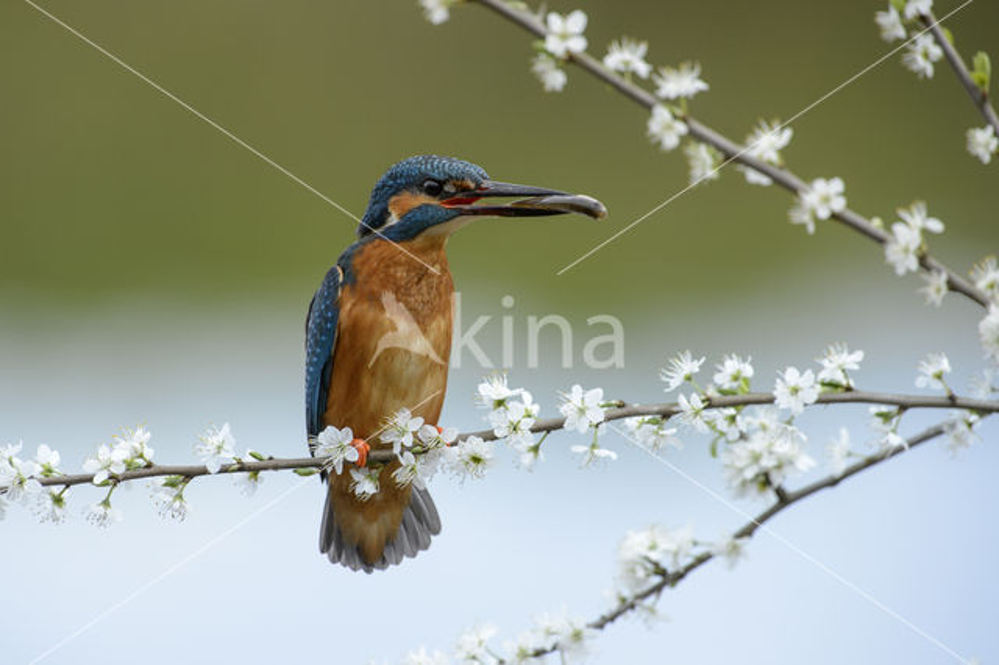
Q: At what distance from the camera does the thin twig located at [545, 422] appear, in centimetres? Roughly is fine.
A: 52 centimetres
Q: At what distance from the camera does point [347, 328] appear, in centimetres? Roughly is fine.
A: 65 centimetres
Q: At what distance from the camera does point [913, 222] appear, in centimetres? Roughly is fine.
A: 48 centimetres
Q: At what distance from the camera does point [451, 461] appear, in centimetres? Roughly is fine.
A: 53 centimetres
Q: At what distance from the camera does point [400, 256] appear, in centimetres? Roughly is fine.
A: 64 centimetres
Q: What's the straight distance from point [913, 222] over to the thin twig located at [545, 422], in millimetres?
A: 140 millimetres
